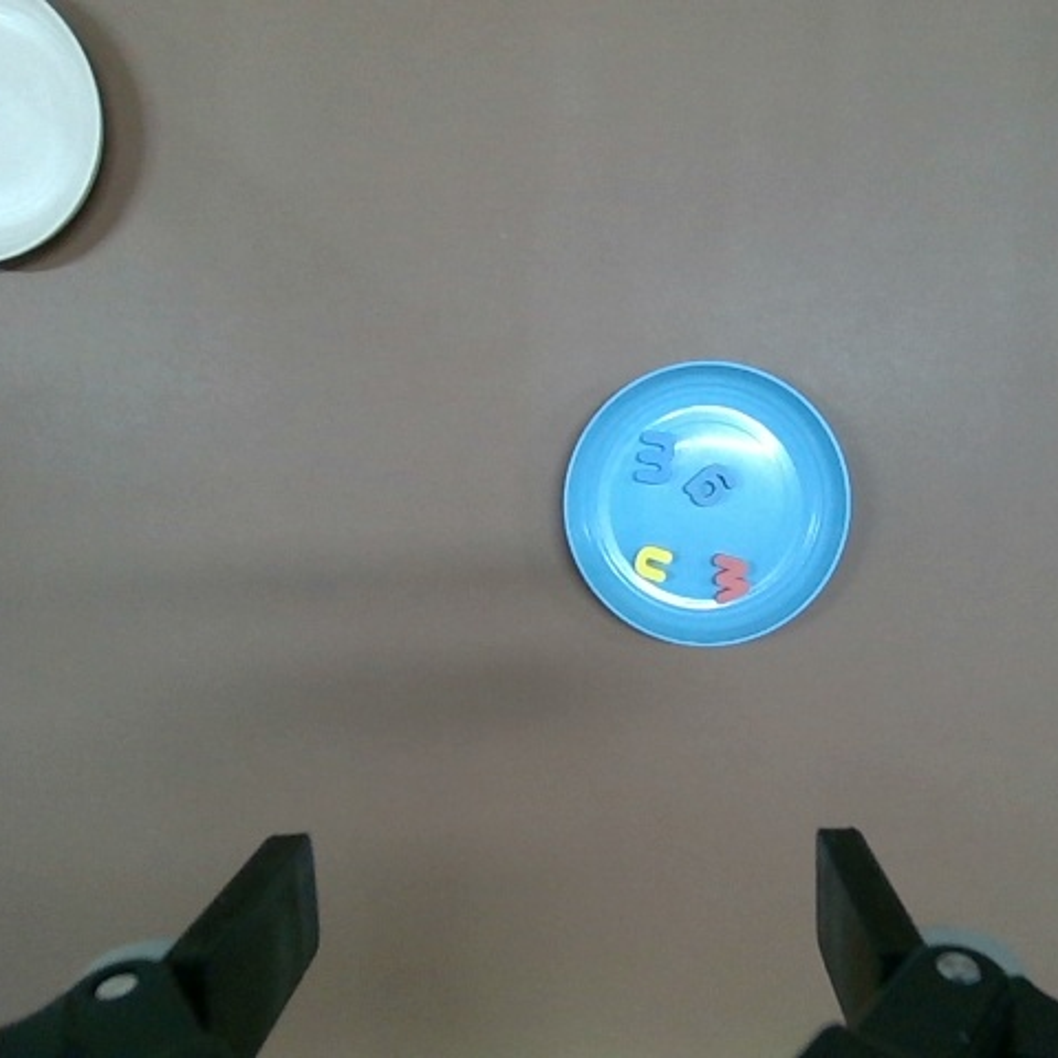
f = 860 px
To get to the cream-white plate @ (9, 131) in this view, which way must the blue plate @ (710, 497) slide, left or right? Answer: left
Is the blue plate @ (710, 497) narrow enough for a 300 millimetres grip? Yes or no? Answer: yes
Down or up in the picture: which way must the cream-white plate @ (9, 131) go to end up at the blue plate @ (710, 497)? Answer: down
